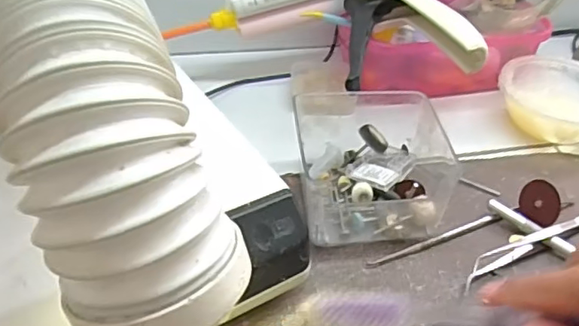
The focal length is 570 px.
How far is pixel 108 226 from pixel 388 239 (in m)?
0.226

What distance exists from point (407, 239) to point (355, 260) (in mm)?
39

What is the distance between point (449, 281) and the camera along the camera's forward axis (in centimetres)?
34.5

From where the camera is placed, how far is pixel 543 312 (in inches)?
8.34

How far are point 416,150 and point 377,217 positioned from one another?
71 mm

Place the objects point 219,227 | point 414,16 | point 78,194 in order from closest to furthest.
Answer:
point 78,194
point 219,227
point 414,16

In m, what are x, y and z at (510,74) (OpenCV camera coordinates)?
(0.192, -0.078, 0.476)

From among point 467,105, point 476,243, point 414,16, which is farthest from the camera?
point 467,105

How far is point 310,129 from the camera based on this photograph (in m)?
0.413

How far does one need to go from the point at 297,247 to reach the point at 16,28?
0.562 ft

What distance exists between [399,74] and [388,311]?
34.5 cm

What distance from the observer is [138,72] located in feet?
0.614

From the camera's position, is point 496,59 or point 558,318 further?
point 496,59

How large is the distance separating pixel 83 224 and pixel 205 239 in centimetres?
3.9

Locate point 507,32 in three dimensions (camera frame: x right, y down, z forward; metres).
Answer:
(0.194, -0.116, 0.487)

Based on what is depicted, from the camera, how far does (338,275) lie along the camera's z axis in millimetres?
351

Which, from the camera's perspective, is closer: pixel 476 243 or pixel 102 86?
pixel 102 86

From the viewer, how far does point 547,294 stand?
8.32 inches

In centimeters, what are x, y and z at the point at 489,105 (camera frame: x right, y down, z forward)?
(17.5, -5.0, 48.3)

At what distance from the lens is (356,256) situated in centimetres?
36.2

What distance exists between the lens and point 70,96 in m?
0.175

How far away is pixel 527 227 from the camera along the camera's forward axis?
0.369 metres

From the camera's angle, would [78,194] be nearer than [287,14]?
Yes
